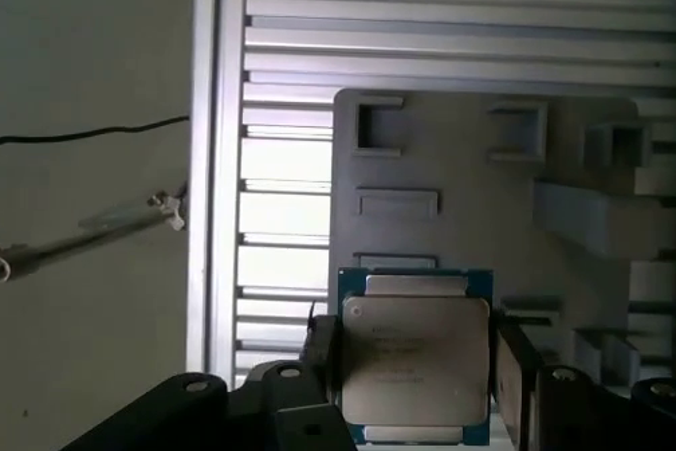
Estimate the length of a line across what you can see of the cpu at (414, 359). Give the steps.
Physical size ≈ 5.1 cm
Edge pixels: (413, 444), (416, 271)
Apparent size = sqrt((416 - 413)^2 + (444 - 271)^2) = 173 px
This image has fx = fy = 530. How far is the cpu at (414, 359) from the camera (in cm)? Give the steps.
Distance from the camera = focal length * physical size / apparent size = 530 * 5.1 / 173 = 15.6 cm
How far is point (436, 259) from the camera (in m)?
0.38
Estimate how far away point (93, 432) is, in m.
0.09
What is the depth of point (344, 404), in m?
0.16
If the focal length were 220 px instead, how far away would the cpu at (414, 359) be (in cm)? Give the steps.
Distance from the camera = focal length * physical size / apparent size = 220 * 5.1 / 173 = 6.5 cm
